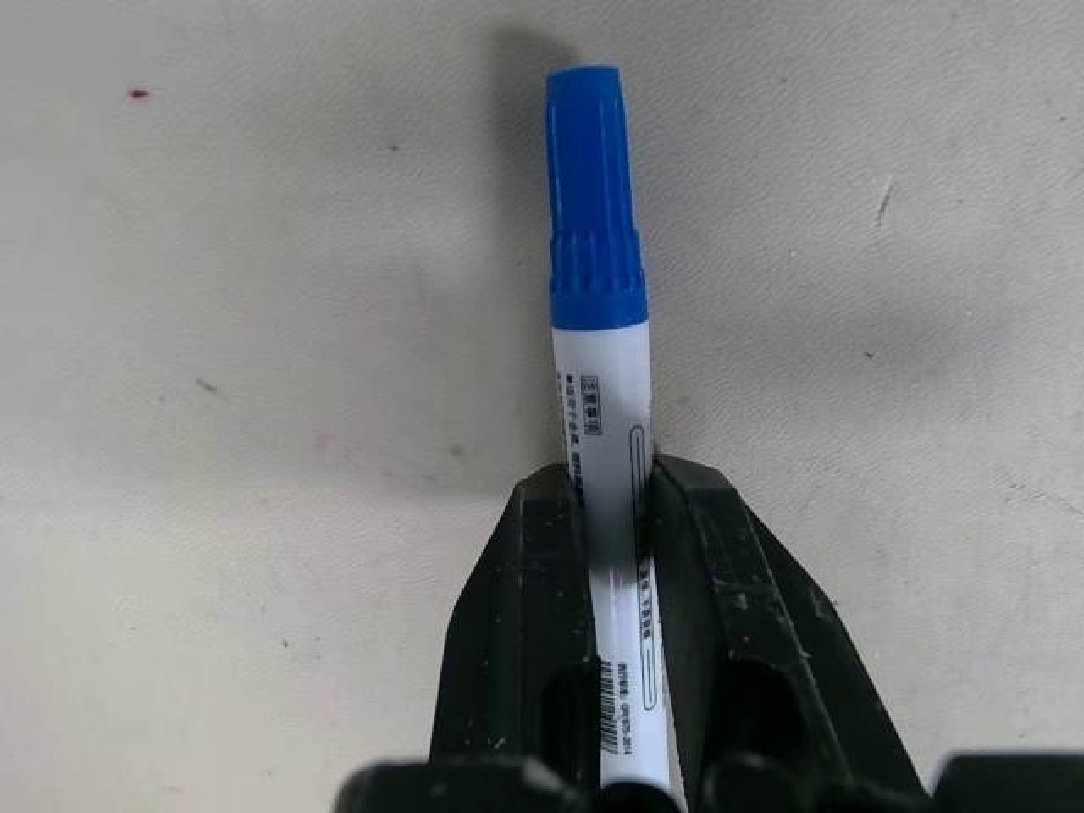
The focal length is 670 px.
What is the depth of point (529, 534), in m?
0.078
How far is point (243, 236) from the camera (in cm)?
10.1
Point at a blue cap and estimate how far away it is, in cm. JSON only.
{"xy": [597, 283], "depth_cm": 8.4}
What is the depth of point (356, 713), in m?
0.134
